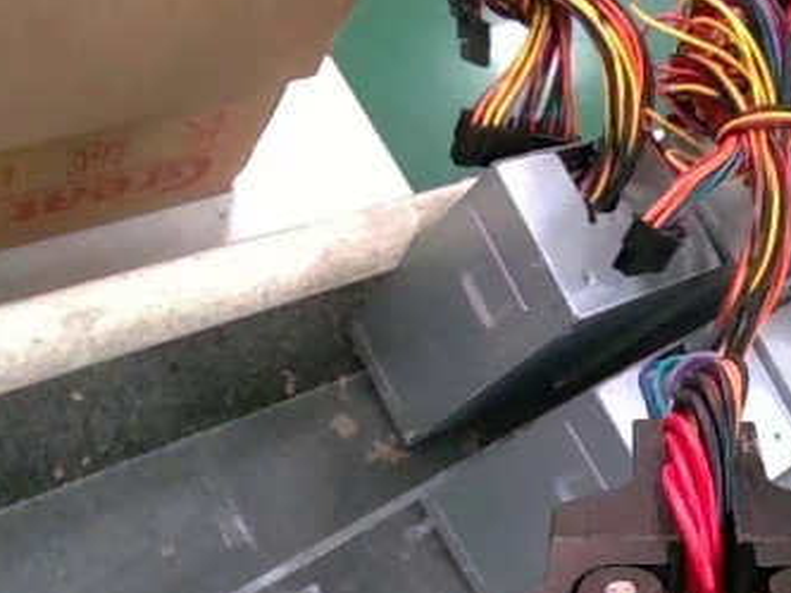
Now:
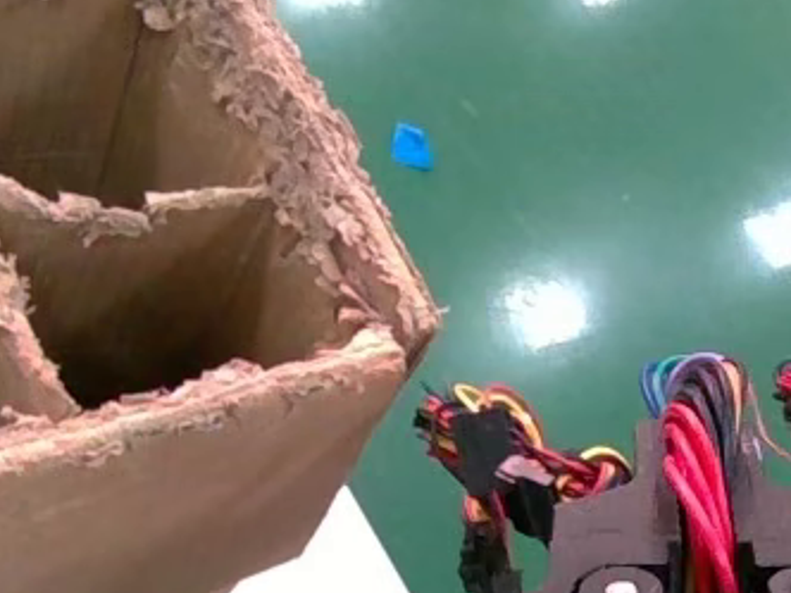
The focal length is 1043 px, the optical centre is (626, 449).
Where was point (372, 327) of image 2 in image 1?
out of view
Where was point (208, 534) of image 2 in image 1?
[254, 24]
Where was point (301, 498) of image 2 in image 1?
[321, 7]
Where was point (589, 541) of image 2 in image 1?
on the gripper
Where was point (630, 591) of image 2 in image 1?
on the gripper
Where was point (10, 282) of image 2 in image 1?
out of view
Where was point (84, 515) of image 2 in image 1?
out of view
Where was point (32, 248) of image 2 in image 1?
out of view
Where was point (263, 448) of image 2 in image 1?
out of view
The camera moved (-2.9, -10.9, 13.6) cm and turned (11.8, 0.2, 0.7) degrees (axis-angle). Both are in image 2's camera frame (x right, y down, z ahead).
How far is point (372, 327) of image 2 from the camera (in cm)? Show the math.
In image 1: out of view, so can't triangulate
Depth by eye ≈ 29.2 cm
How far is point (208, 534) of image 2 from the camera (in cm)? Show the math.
In image 1: (254, 24)
Lens distortion: small
With the camera's turn undone = (254, 24) rotated by (-11.8, -0.2, -0.7) degrees = (268, 262)
Parallax in y = 262 − 534 = -272 px
Pixels from centre = 262 − 449 = -187 px
Depth = (focal length × move down − pixels from centre × move ahead) ÷ parallax = (1043 × (-10.9) − (-187) × 13.6) ÷ (-272) = (-11368.7 − (-2543.2)) ÷ (-272) = -8825.5 ÷ (-272) = 32.4 cm
